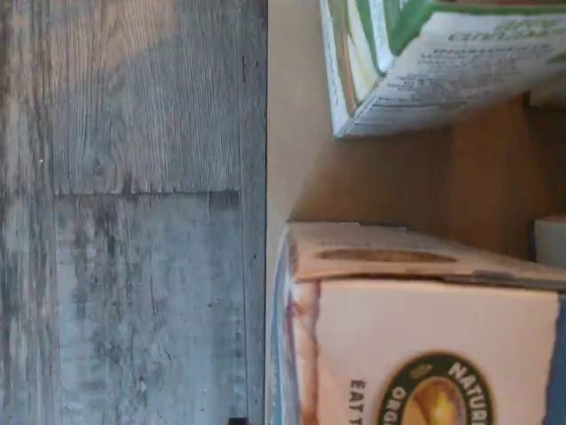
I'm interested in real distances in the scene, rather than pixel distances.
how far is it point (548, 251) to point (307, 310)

About 21.5 cm, straight-line.

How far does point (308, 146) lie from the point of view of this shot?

About 29.2 cm.

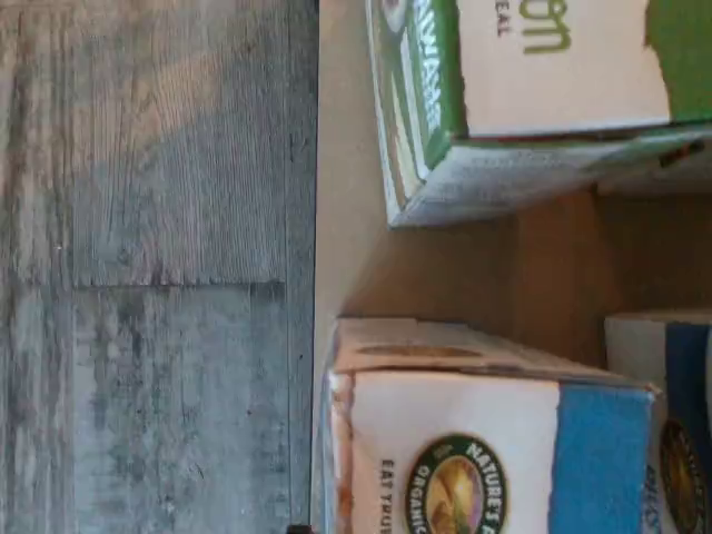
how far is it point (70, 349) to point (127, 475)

About 8.5 cm, straight-line.

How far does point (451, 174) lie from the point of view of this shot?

About 16.9 cm.

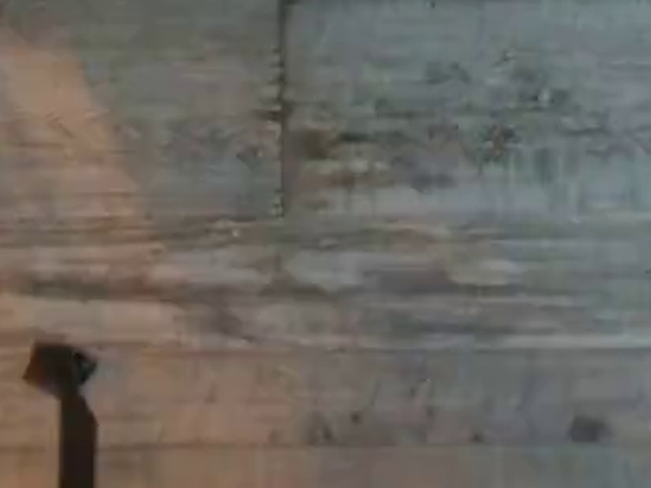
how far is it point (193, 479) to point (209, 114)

About 18.8 cm, straight-line.

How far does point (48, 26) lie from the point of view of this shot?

About 62.4 cm.

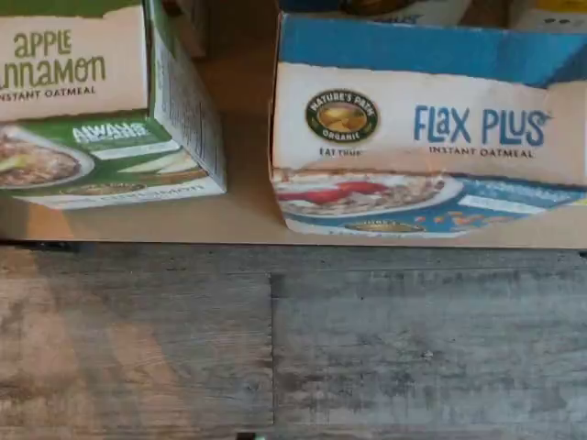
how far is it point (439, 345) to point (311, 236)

About 16.5 cm, straight-line.

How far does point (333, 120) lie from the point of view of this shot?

About 21.8 cm.

